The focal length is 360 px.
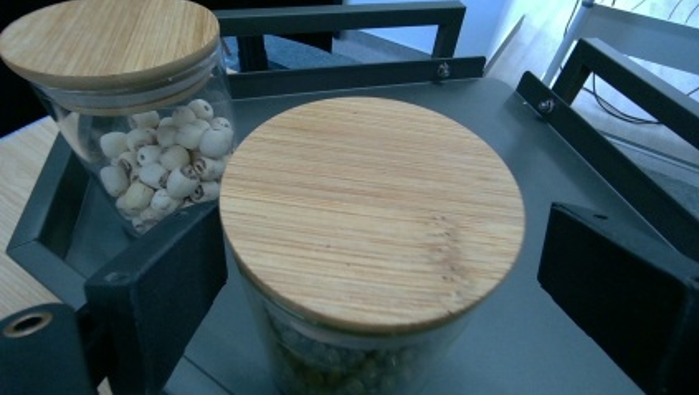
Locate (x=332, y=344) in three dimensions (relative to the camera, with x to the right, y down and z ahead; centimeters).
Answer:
(-0.3, 2.8, 6.8)

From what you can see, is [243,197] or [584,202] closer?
[243,197]

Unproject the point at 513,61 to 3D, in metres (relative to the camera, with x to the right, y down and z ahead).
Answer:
(0.809, -0.670, 1.765)

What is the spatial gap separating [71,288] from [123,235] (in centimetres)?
4.3

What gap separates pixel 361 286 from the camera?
6.4 cm

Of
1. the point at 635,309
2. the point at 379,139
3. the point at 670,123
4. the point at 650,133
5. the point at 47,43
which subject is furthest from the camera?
the point at 650,133

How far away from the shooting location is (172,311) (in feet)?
0.229

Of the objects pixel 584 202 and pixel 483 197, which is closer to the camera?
pixel 483 197

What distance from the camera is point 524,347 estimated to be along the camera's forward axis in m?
0.143

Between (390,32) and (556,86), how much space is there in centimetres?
160.6

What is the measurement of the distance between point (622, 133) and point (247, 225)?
1814 mm

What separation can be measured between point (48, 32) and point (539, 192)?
23.1 cm

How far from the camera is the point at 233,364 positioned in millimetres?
134

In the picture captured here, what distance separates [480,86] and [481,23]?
55.20 inches

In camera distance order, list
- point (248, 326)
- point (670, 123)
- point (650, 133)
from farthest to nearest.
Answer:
1. point (650, 133)
2. point (670, 123)
3. point (248, 326)

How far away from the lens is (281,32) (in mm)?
223

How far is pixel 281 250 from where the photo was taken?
0.222ft

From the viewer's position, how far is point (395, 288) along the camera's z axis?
64 millimetres

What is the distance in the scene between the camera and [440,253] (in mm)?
69

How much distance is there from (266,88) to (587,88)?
1.887 meters

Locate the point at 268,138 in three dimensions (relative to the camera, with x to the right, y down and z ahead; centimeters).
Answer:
(-2.0, -1.5, 8.9)

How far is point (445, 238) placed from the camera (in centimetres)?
7.1
